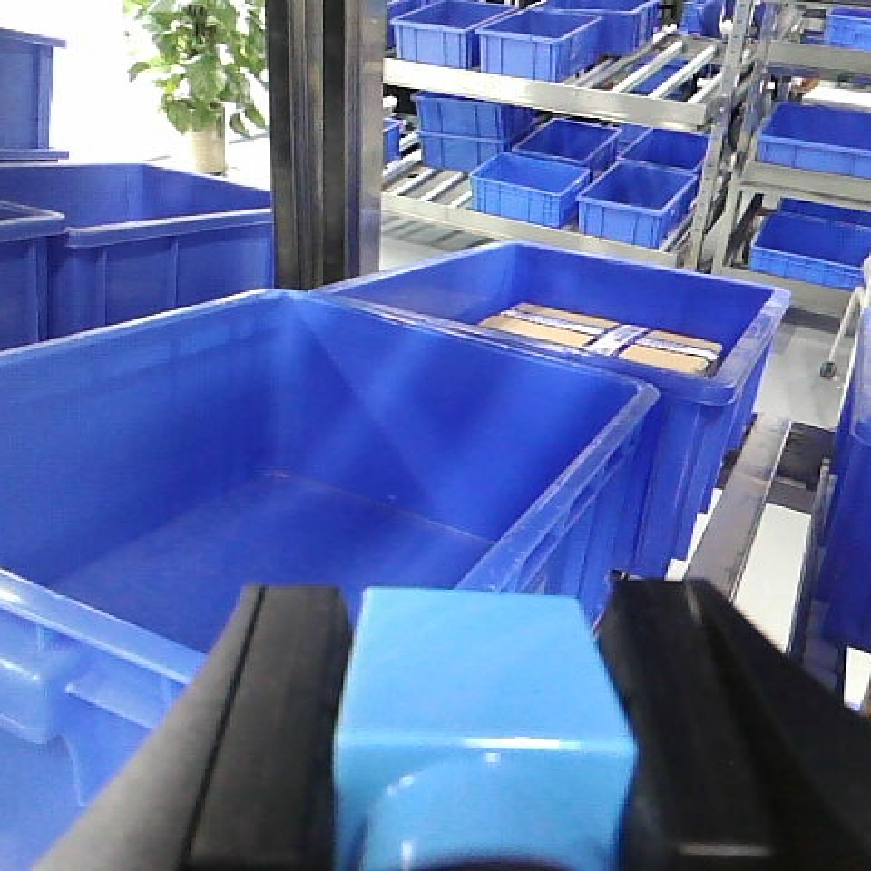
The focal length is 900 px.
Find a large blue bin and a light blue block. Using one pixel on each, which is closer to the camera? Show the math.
Large blue bin: at (129, 436), depth ≈ 58.3 cm
Light blue block: at (481, 717), depth ≈ 8.8 cm
Compare the depths: 8.8 < 58.3
Closer: light blue block
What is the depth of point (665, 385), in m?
0.63
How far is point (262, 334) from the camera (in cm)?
69.0
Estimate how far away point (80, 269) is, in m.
0.81
